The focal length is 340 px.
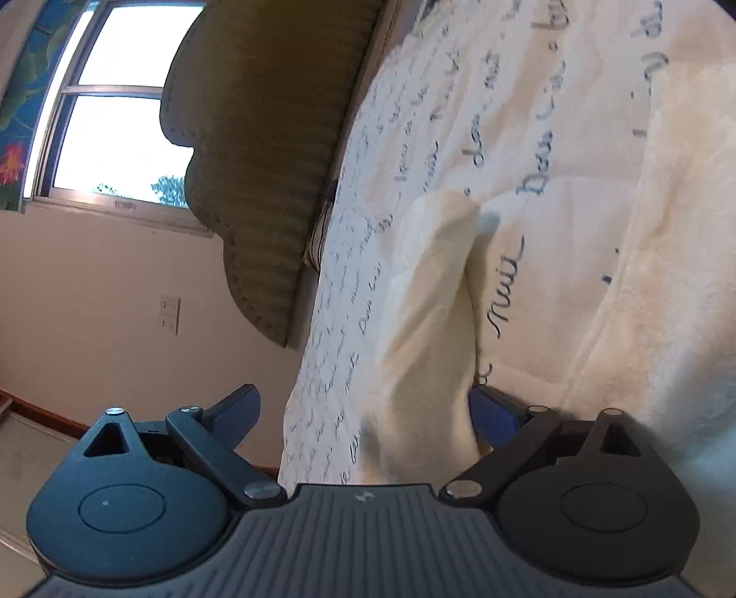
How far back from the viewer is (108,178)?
3.903 feet

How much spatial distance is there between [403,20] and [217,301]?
128.1cm

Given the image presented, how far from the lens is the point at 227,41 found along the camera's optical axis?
1.031 meters

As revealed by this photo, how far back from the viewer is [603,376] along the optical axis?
9.0 cm

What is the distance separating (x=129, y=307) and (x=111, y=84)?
43.73 inches

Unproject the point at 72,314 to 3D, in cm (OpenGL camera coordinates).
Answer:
(-146.3, -1.8, -126.7)

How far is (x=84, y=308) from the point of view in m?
1.278

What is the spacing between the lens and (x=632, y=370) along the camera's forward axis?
0.263ft

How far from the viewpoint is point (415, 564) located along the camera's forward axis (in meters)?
0.040

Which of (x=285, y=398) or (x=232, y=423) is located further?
(x=285, y=398)

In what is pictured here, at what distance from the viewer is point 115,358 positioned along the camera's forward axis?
1.371 meters

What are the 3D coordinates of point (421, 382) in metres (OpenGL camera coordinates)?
(0.022, -0.029, -0.135)

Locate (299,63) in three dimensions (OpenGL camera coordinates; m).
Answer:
(-0.271, 1.008, -1.130)

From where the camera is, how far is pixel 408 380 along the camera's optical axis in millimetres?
134

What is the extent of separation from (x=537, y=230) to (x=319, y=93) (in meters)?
1.375

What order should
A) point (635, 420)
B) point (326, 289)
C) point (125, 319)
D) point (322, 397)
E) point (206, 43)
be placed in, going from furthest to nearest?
point (125, 319) → point (206, 43) → point (326, 289) → point (322, 397) → point (635, 420)

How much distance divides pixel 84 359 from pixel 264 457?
1106mm

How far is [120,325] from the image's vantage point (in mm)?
1341

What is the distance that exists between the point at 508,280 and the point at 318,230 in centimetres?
106.7

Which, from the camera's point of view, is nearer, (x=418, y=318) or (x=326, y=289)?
(x=418, y=318)

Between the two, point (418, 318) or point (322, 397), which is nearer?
point (418, 318)

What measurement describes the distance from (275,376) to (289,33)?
1.542 m

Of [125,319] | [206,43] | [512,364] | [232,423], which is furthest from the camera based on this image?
[125,319]
